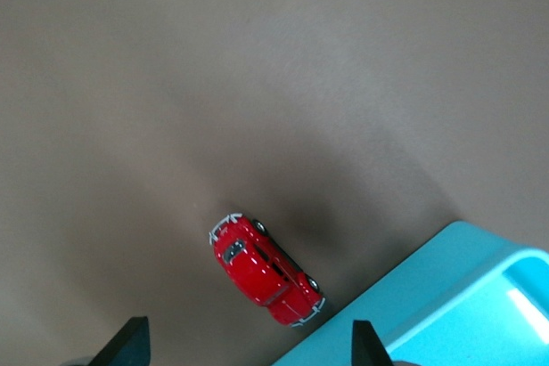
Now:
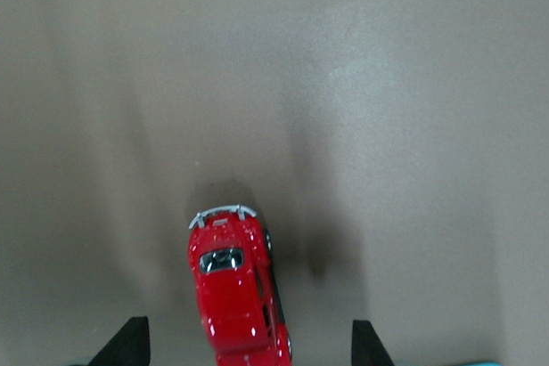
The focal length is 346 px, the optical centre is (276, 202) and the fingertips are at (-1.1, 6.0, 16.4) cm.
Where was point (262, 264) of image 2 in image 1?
[260, 241]
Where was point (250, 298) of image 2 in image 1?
[261, 265]
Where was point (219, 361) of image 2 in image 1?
[272, 313]
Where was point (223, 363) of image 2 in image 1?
[274, 313]
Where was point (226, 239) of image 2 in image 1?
[229, 237]
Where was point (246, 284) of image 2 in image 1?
[255, 257]
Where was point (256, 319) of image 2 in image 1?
[272, 275]
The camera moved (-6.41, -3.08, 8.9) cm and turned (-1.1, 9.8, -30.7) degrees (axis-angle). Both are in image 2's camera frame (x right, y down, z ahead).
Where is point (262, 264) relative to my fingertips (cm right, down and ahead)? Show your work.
In image 1: (260, 241)
Lens distortion: small
Without the rotation = (260, 241) rotated by (1.1, -9.8, 30.7) degrees = (186, 206)
Parallax in x = 186 - 262 = -76 px
Pixels from centre = 186 - 276 = -90 px
Depth = (focal length * move right - pixels from centre * move ahead) / parallax = (346 * (-6.41) - (-90) * 8.9) / (-76) = (-2217.86 - (-801)) / (-76) = -1416.86 / (-76) = 18.6 cm
Right of the camera = (x - centre x) * depth / focal length = (262 - 276) * 18.6 / 346 = -0.8 cm
Down from the camera = (y - centre y) * depth / focal length = (264 - 202) * 18.6 / 346 = 3.3 cm
From the fingertips = (right, down, depth) - fingertips = (-0.8, 3.3, 18.6) - (-1.1, 6.0, 16.4) = (0.3, -2.7, 2.2) cm
Between the fingers? no
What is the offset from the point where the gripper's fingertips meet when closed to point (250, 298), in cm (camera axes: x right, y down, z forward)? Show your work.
In image 1: (261, 265)
Lens distortion: small
Without the rotation = (261, 265) rotated by (1.1, -9.8, 30.7) degrees = (174, 228)
Parallax in x = 174 - 250 = -76 px
Pixels from centre = 174 - 276 = -102 px
Depth = (focal length * move right - pixels from centre * move ahead) / parallax = (346 * (-6.41) - (-102) * 8.9) / (-76) = (-2217.86 - (-907.8)) / (-76) = -1310.06 / (-76) = 17.2 cm
Right of the camera = (x - centre x) * depth / focal length = (250 - 276) * 17.2 / 346 = -1.3 cm
Down from the camera = (y - centre y) * depth / focal length = (298 - 202) * 17.2 / 346 = 4.8 cm
From the fingertips = (right, down, depth) - fingertips = (-1.3, 4.8, 17.2) - (-1.1, 6.0, 16.4) = (-0.2, -1.2, 0.8) cm
Between the fingers? maybe
